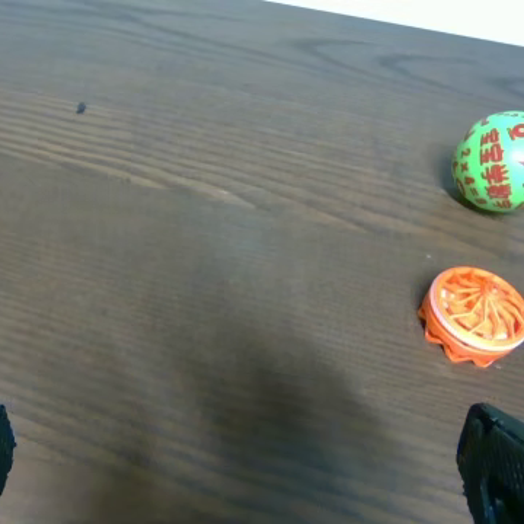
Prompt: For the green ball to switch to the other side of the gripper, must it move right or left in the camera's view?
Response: left

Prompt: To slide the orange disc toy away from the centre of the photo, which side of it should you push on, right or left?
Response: left

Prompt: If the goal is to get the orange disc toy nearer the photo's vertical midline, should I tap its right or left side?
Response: right

